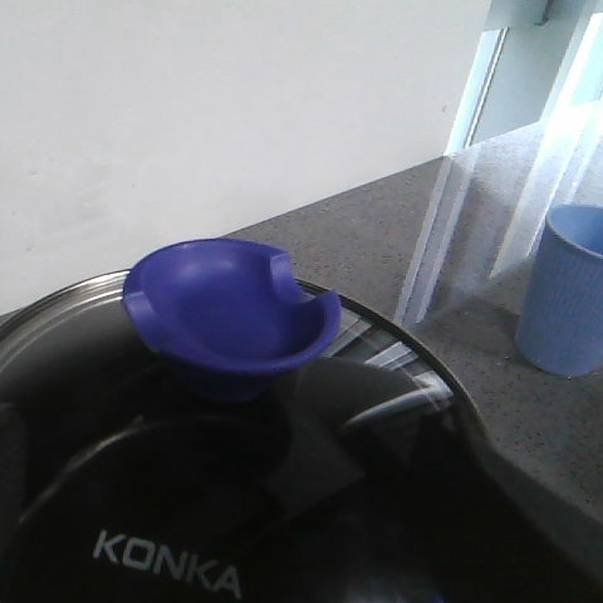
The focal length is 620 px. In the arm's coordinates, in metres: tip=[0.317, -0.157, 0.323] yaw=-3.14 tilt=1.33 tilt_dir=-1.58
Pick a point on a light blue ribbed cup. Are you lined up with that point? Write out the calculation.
Light blue ribbed cup: at (572, 314)
Spot straight below the gripper: (206, 583)
Offset right in the picture ≈ 0.240 m
Offset up in the picture ≈ 0.243 m
Picture right, in the arm's axes = (cos(yaw), sin(yaw)) = (cos(-3.14), sin(-3.14)) = (-1.000, -0.002)
Picture up, in the arm's axes = (-sin(yaw), cos(yaw)) = (0.002, -1.000)
Move = offset right × picture right + offset up × picture up = 0.240 × (-1.000, -0.002) + 0.243 × (0.002, -1.000) = (-0.240, -0.243) m
Target = tip + move = (0.317, -0.157) + (-0.240, -0.243) = (0.077, -0.400) m
Length of the move = √((-0.240)² + (-0.243)²) = 0.342 m
Lined up (within 0.02 m)? 0.342 ≥ 0.02, so no
